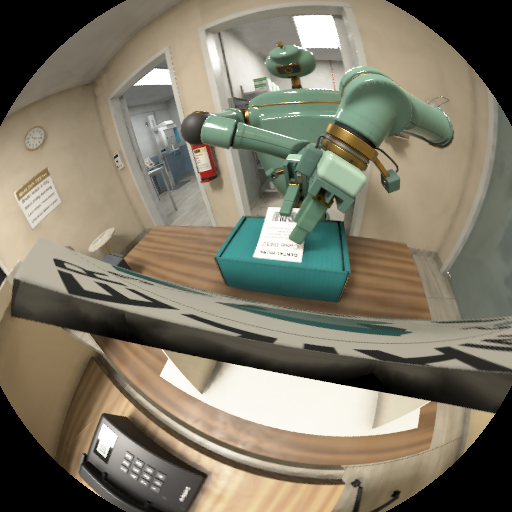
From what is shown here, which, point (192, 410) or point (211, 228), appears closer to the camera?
point (192, 410)

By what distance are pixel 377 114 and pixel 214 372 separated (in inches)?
15.03

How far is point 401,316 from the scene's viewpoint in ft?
0.718

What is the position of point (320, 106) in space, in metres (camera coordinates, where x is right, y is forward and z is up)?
(0.208, 0.383, 0.483)

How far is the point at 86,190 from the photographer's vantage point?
1.312m

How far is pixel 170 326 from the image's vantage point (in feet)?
0.079

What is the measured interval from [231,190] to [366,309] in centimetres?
148.9

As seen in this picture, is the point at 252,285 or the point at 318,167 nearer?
the point at 318,167

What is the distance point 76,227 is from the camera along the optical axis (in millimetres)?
1277

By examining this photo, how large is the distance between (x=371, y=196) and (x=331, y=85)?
336.1cm

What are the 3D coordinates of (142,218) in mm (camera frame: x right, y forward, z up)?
(-1753, 2231, 579)

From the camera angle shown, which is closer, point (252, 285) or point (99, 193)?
point (252, 285)

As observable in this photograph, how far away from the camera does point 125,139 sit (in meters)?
1.369

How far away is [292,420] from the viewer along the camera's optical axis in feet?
0.488

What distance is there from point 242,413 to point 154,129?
5100 millimetres

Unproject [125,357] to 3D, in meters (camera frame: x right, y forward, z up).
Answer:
(-0.264, 0.236, -0.205)

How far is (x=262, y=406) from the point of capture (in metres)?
0.171

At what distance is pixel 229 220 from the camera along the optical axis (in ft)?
5.771

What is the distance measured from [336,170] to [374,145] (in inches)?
2.62

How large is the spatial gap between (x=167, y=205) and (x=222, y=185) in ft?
7.541

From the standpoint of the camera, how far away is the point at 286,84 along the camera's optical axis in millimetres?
2402

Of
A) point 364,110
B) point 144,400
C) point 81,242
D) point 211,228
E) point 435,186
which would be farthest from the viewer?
point 81,242

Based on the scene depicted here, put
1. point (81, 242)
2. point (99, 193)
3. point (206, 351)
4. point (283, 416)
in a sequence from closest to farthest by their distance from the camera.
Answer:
1. point (206, 351)
2. point (283, 416)
3. point (81, 242)
4. point (99, 193)
